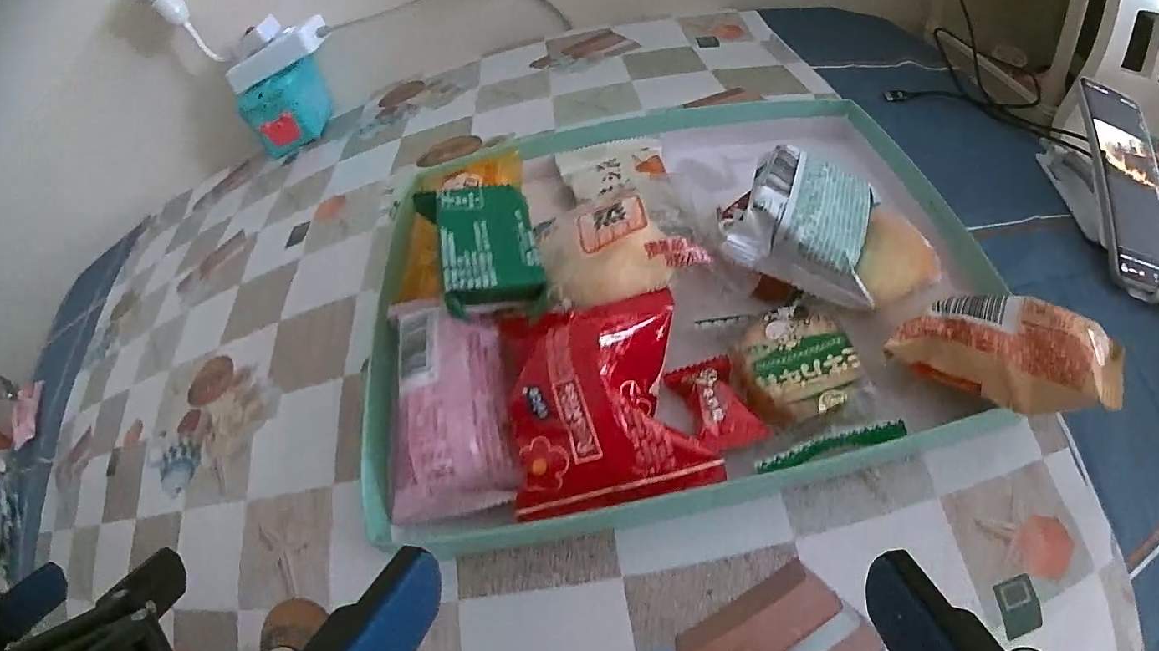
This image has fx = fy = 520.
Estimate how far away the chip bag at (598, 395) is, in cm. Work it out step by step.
True size ≈ 6.8 cm
Edge pixels: (580, 311), (622, 502)
Size in pixels = √((622 - 580)² + (502 - 311)²) = 196 px
Distance from the camera = focal length × true size / size in pixels = 520 × 6.8 / 196 = 18.0 cm
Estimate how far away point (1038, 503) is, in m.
0.179
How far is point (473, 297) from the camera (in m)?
0.180
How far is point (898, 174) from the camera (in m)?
0.262
